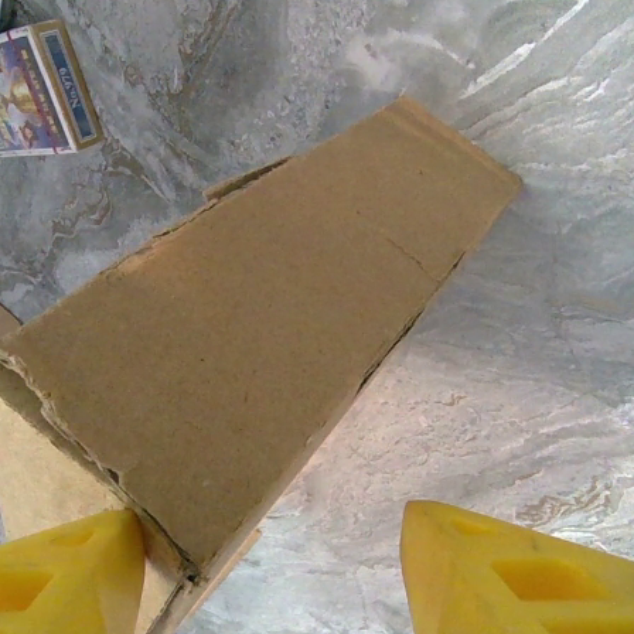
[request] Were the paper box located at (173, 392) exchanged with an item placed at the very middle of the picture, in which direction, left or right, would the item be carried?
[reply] Left.
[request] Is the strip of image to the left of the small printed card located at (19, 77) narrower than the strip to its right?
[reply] Yes.
